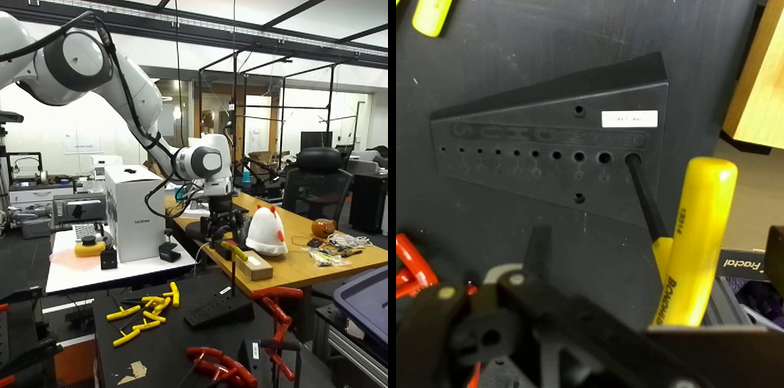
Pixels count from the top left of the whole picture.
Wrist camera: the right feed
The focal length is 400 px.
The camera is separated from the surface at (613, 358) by 78 millimeters.
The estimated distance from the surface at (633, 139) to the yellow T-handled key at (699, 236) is 169 millimeters.
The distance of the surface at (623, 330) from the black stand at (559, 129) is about 245 millimeters.
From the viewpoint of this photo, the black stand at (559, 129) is 317 millimeters away.
